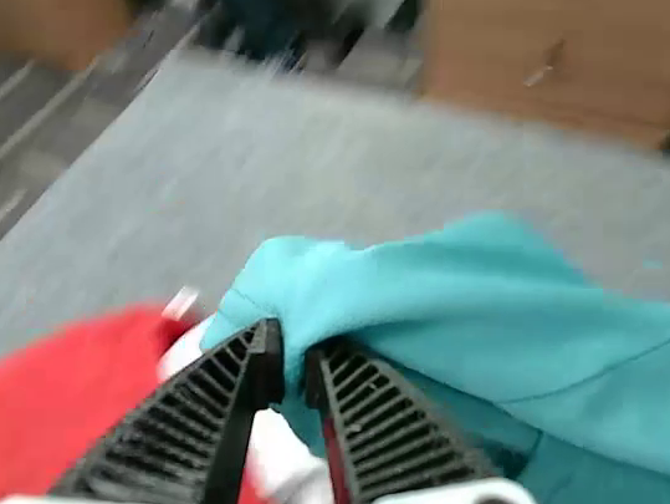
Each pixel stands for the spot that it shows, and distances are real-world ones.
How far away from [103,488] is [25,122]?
206.3cm

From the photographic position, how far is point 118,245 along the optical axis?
515mm

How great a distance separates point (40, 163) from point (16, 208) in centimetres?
18.1

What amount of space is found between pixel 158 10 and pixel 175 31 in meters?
0.201

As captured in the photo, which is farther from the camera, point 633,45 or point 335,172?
point 633,45

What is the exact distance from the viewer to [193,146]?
583 millimetres

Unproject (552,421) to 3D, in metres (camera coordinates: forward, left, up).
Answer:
(0.128, -0.048, -0.037)

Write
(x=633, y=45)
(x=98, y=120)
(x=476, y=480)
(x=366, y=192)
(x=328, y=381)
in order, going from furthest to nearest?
(x=98, y=120)
(x=633, y=45)
(x=366, y=192)
(x=328, y=381)
(x=476, y=480)

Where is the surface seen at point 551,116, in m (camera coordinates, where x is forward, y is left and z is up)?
(1.205, -0.451, 0.283)

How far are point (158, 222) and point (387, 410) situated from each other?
1.514ft

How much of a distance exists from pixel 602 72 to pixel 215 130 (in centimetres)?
82.8

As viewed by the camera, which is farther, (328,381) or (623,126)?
(623,126)

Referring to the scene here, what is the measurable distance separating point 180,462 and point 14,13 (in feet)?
7.314

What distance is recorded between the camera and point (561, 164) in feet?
1.528

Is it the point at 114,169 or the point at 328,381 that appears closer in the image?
the point at 328,381

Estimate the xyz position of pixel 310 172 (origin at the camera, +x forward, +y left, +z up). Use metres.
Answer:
(0.521, 0.023, 0.074)

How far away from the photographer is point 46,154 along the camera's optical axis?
169.1cm

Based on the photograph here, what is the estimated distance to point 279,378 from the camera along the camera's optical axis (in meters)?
0.124

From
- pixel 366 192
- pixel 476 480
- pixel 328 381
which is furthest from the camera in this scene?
pixel 366 192

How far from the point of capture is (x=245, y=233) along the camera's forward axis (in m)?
0.489

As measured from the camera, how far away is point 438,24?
45.61 inches

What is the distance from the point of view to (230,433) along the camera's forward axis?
0.100m

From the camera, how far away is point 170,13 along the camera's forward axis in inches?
81.90
